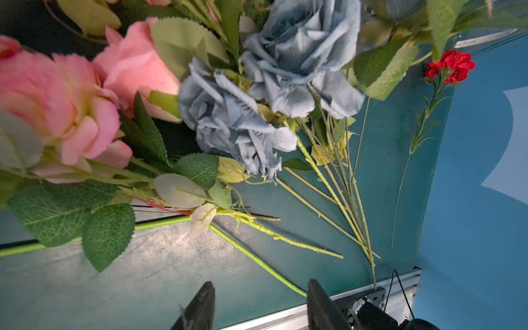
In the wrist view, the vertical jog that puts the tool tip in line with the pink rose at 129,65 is nine centimetres up.
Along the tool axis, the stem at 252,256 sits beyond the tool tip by nine centimetres.
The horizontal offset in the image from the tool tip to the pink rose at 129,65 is seven centimetres left.
